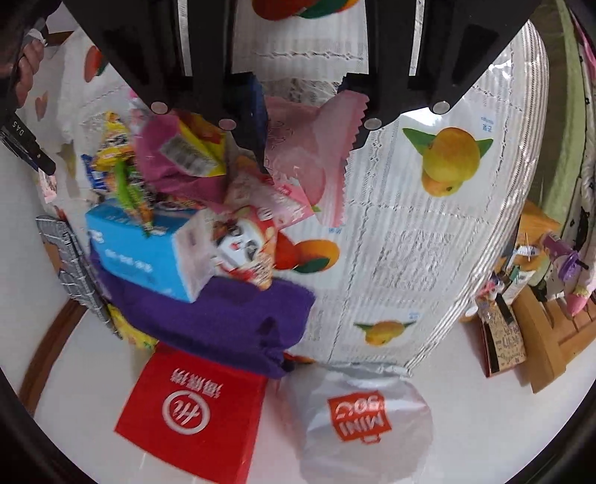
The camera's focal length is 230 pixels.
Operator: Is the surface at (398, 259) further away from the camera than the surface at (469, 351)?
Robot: no
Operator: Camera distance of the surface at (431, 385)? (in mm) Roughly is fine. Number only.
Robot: 389
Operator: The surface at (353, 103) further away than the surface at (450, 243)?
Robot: no
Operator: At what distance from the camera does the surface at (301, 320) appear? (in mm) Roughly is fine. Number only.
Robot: 246
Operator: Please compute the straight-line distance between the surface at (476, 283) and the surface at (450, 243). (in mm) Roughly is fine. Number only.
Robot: 92
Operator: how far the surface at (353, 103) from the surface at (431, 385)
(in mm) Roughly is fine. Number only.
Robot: 616
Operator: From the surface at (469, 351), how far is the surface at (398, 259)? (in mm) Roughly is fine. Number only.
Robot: 555
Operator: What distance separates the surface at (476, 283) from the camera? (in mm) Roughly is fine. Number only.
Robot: 221
